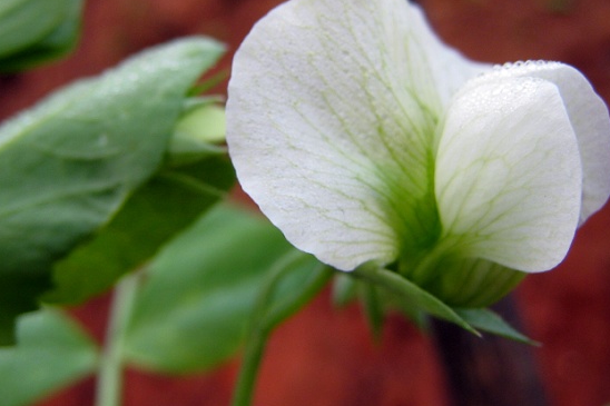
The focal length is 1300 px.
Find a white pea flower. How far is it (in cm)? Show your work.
Pixel: (412, 144)
Opposite edges: (234, 65), (590, 215)
Span in pixels = √((590 − 234)² + (215 − 65)²) = 386 px
True span ≈ 3.4 cm
Depth = focal length × true span / span in pixels = 1300 × 3.4 / 386 = 11.5 cm
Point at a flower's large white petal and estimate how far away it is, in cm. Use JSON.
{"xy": [340, 116], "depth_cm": 11.4}
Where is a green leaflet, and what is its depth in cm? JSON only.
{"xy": [30, 203], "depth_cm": 12.6}
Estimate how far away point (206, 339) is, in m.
0.186
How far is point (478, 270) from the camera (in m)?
0.117
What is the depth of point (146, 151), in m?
0.123
